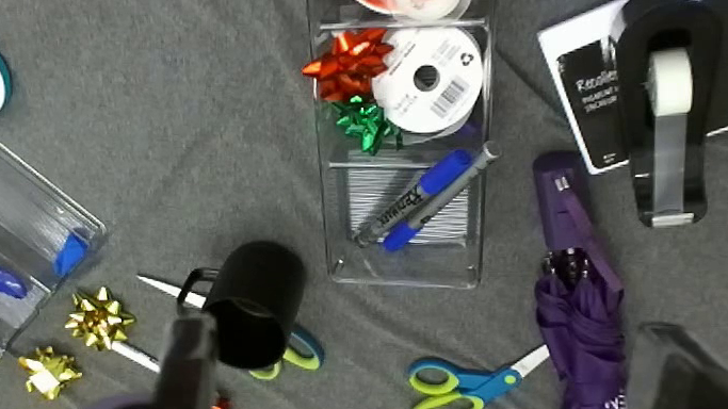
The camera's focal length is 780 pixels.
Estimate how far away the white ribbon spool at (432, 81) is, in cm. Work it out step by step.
Actual size ≈ 8.4 cm
Endpoints: (371, 81), (483, 81)
Apparent size = 483 - 371 = 112 px
Depth = focal length * actual size / apparent size = 780 * 8.4 / 112 = 58.5 cm
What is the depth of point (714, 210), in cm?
63.7
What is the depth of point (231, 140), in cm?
69.6
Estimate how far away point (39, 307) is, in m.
0.864
